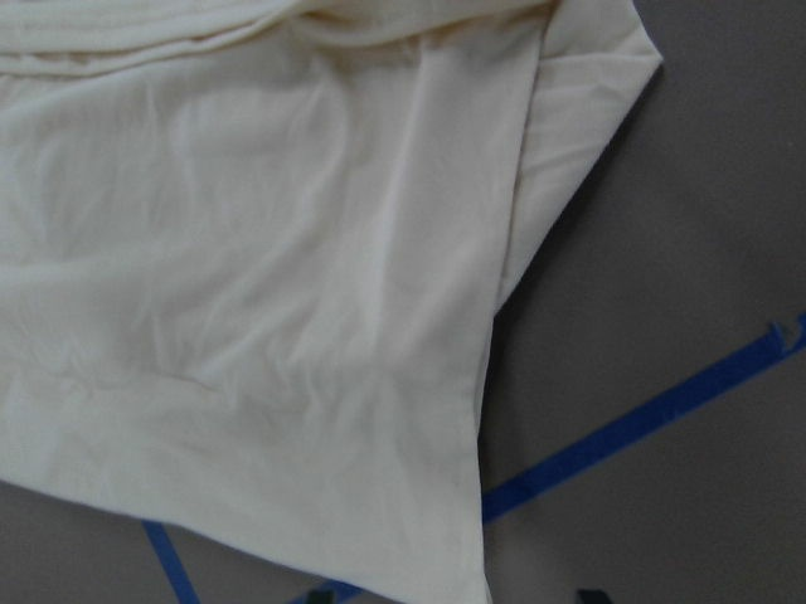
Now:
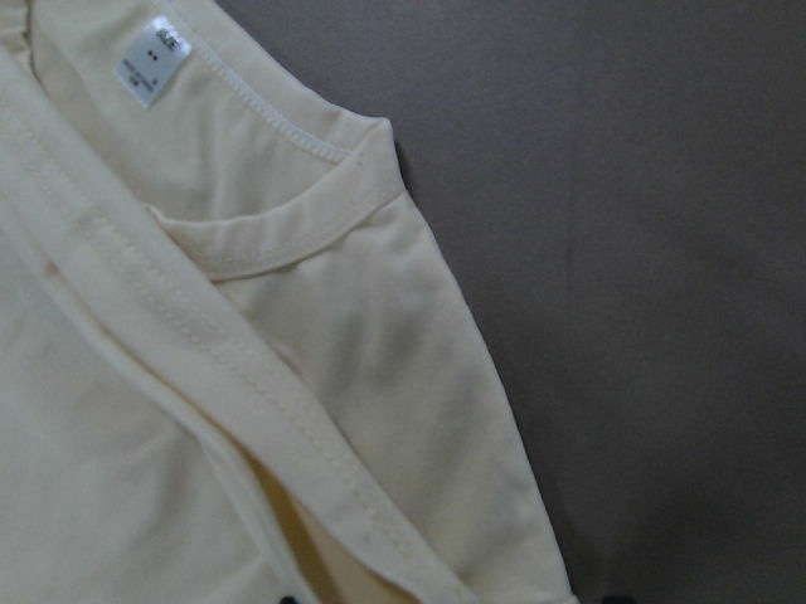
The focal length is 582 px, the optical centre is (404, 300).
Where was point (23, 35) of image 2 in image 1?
out of view
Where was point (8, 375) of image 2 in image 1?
[4, 203]
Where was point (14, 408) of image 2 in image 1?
[5, 223]
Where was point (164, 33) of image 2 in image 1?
out of view
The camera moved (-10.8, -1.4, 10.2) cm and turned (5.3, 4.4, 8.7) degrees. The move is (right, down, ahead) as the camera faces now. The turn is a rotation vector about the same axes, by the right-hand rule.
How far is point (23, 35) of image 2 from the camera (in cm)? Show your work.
In image 1: out of view, so can't triangulate
Estimated depth ≈ 20.1 cm
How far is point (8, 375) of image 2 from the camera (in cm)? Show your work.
In image 1: (4, 203)
Lens distortion: small
With the camera's turn undone = (4, 203) rotated by (-5.3, -4.4, -8.7) degrees = (-69, 321)
Parallax in x = -69 - 8 = -77 px
Pixels from centre = -69 - 404 = -473 px
Depth = (focal length * move right - pixels from centre * move ahead) / parallax = (582 * (-10.8) - (-473) * 10.2) / (-77) = (-6285.6 - (-4824.6)) / (-77) = -1461 / (-77) = 19.0 cm
